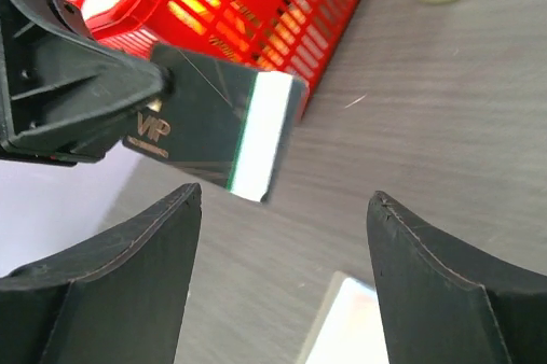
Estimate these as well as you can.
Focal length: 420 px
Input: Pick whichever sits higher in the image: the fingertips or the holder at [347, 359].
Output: The fingertips are higher in the image.
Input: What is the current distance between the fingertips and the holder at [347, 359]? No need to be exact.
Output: Straight-line range from the fingertips to the holder: 0.23 metres.
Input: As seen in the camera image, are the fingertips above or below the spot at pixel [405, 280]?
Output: In the camera image, the fingertips are above the spot at pixel [405, 280].
